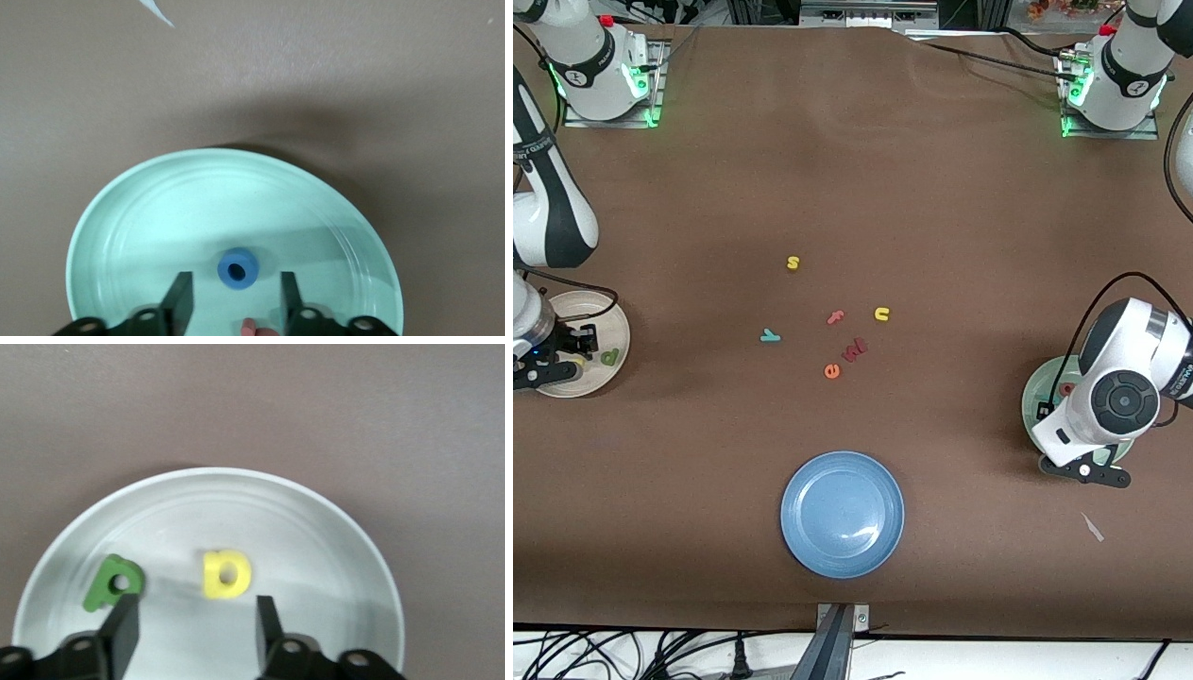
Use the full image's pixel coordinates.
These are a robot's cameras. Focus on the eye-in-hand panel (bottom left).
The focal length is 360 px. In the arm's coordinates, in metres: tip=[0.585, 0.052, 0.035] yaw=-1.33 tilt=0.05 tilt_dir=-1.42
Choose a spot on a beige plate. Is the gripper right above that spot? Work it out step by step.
Beige plate: at (315, 510)
Going straight down, the gripper lands at: (199, 585)
Offset right in the image ≈ 0.059 m
Offset up in the image ≈ 0.042 m
Image right, in the arm's axes = (cos(yaw), sin(yaw)) = (cos(-1.33), sin(-1.33)) = (0.238, -0.971)
Image up, in the arm's axes = (-sin(yaw), cos(yaw)) = (0.971, 0.238)
Move = offset right × image right + offset up × image up = 0.059 × (0.238, -0.971) + 0.042 × (0.971, 0.238) = (0.055, -0.047) m
New position = tip + move = (0.585, 0.052) + (0.055, -0.047) = (0.640, 0.005) m
Length of the move = √(0.055² + (-0.047)²) = 0.072 m
Lined up (within 0.02 m)? 0.072 ≥ 0.02, so no
